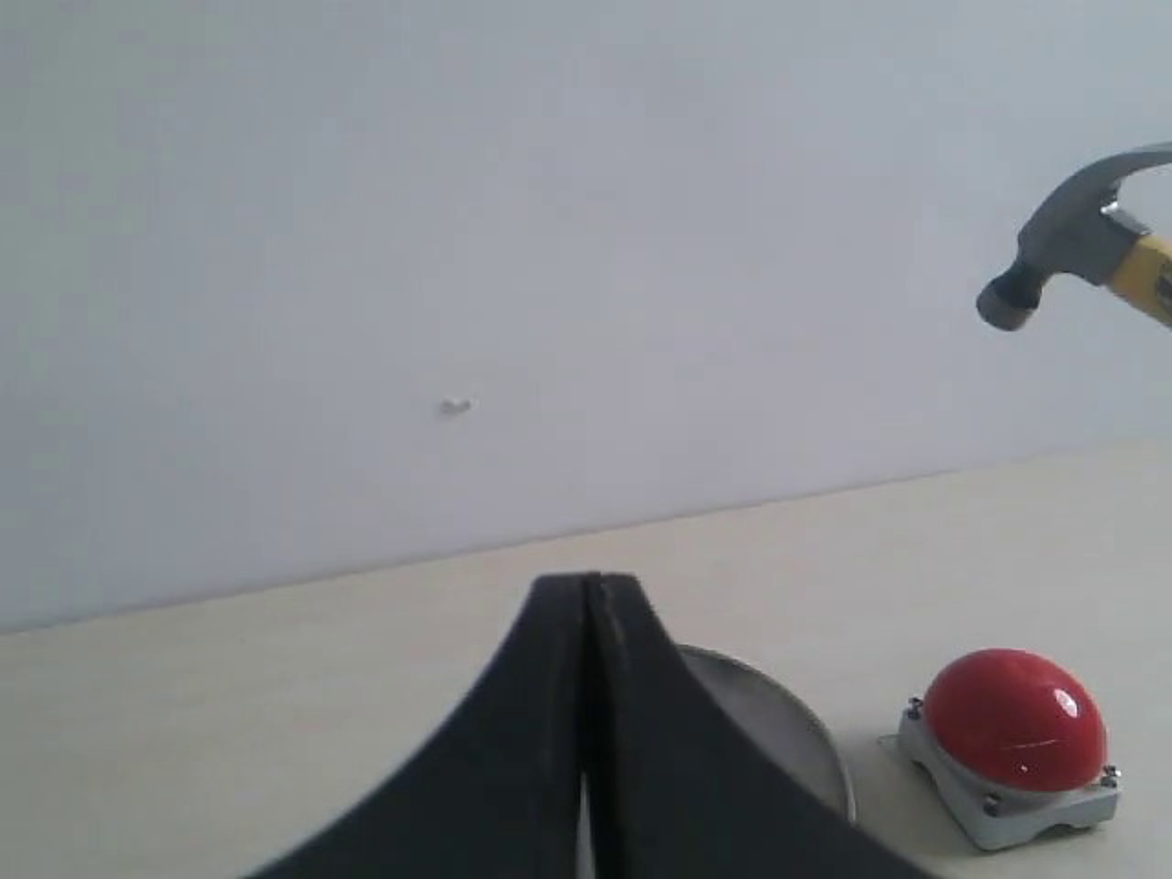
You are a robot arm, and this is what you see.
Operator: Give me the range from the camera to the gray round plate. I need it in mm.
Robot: about 524 mm
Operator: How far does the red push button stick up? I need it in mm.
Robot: about 76 mm
